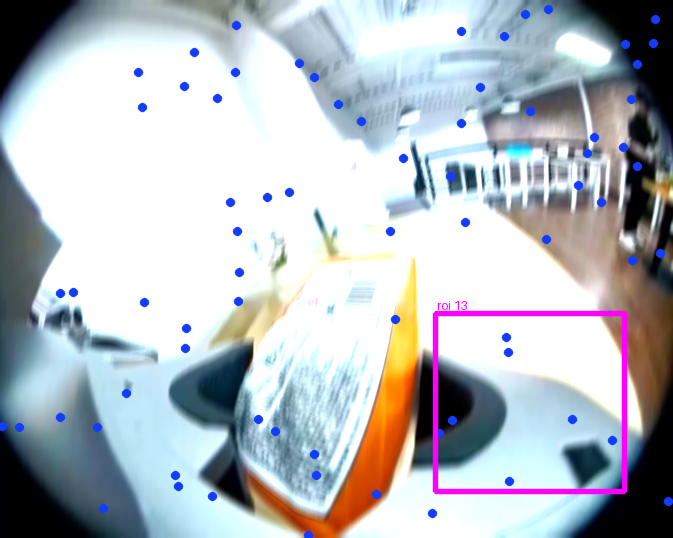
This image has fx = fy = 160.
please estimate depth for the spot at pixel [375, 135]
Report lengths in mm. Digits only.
4377
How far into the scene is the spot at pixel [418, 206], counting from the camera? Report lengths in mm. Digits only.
3131
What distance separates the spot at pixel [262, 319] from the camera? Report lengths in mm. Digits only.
294
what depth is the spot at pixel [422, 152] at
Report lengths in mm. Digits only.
4085
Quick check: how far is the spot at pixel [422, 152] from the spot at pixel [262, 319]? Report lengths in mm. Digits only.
6031
